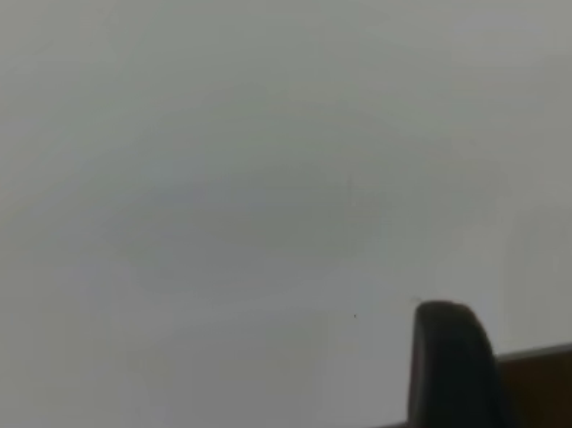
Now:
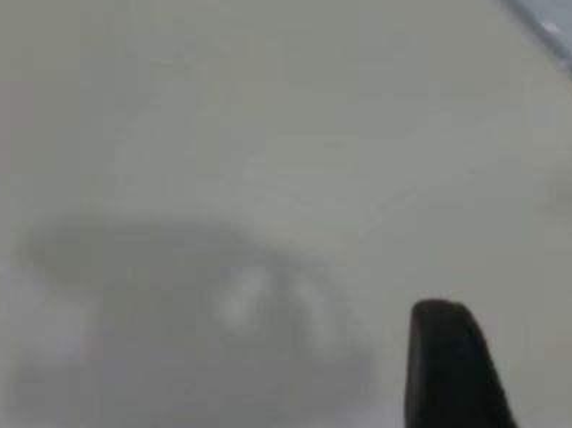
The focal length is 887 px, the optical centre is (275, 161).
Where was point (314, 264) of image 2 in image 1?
[389, 108]
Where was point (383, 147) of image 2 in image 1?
[456, 34]
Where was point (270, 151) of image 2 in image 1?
[365, 27]
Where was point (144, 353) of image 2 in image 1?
[244, 151]
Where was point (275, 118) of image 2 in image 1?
[372, 6]
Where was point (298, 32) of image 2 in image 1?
out of view
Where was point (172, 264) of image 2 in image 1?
[276, 93]
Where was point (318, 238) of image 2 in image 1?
[395, 90]
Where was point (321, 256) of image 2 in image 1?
[396, 102]
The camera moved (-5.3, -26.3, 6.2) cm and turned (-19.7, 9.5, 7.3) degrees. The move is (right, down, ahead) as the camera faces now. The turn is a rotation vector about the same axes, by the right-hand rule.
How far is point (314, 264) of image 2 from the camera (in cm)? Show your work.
Match in image 1: (389, 108)
Lens distortion: small
Without the rotation = (389, 108) rotated by (19.7, -9.5, -7.3) degrees = (215, -222)
Parallax in y = -222 - 264 = -486 px
Pixels from centre = -222 - 161 = -383 px
Depth = (focal length * move down - pixels from centre * move ahead) / parallax = (887 * (-26.3) - (-383) * 6.2) / (-486) = (-23328.1 - (-2374.6)) / (-486) = -20953.5 / (-486) = 43.1 cm
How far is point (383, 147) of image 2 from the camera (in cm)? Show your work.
Match in image 1: (456, 34)
Lens distortion: small
Without the rotation = (456, 34) rotated by (19.7, -9.5, -7.3) degrees = (278, -317)
Parallax in y = -317 - 147 = -464 px
Pixels from centre = -317 - 161 = -478 px
Depth = (focal length * move down - pixels from centre * move ahead) / parallax = (887 * (-26.3) - (-478) * 6.2) / (-464) = (-23328.1 - (-2963.6)) / (-464) = -20364.5 / (-464) = 43.9 cm
